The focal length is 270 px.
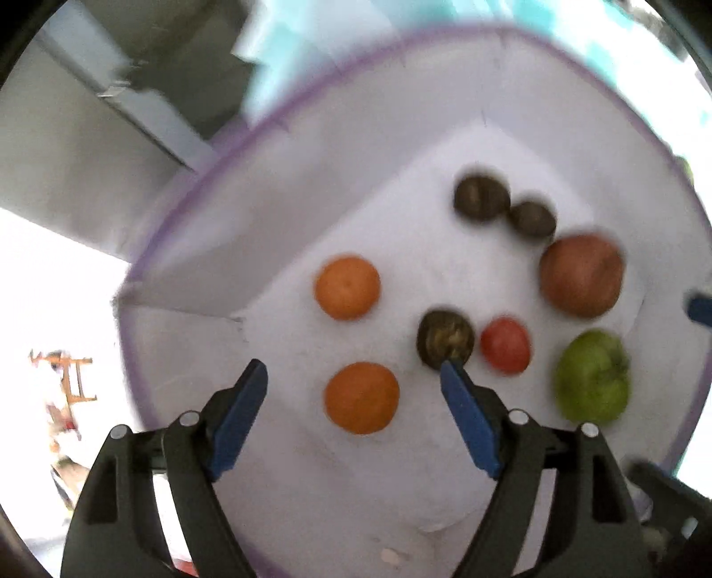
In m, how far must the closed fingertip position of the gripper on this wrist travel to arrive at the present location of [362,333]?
0.061

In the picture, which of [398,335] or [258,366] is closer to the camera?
[258,366]

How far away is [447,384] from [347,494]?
12.6cm

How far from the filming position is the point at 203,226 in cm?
11.5

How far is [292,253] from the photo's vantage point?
7.54 inches

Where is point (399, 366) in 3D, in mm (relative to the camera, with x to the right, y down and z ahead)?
(31, 50, 183)

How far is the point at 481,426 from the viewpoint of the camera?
0.241ft

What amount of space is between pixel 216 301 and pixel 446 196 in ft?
0.610

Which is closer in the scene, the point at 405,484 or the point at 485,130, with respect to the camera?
the point at 405,484

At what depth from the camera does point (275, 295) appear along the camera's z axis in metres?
0.206

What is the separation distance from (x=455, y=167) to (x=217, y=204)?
0.601 feet

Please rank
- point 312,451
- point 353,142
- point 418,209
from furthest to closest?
1. point 418,209
2. point 312,451
3. point 353,142

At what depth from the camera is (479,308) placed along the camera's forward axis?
0.588ft

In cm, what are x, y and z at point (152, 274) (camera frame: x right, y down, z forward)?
(-9.8, -0.9, 10.6)

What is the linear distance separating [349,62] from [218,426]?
0.514ft

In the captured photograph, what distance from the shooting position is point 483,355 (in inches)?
6.26

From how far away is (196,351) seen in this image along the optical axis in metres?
0.150

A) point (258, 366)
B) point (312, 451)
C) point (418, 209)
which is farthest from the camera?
point (418, 209)

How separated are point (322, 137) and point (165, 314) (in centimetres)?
13.2

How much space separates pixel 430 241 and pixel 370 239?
45 mm

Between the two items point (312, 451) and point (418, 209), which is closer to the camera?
point (312, 451)

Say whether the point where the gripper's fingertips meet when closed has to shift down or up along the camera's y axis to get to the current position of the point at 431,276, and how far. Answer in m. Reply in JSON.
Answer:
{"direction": "up", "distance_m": 0.047}

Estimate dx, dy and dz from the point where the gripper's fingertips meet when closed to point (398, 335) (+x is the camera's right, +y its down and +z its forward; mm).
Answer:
(30, -6, 56)

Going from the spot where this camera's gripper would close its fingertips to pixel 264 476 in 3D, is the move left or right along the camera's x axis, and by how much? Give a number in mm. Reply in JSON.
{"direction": "left", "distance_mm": 51}

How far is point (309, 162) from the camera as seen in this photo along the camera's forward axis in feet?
0.444

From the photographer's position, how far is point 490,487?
0.154 metres

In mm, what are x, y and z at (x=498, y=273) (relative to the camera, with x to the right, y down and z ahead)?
(105, -15, 181)
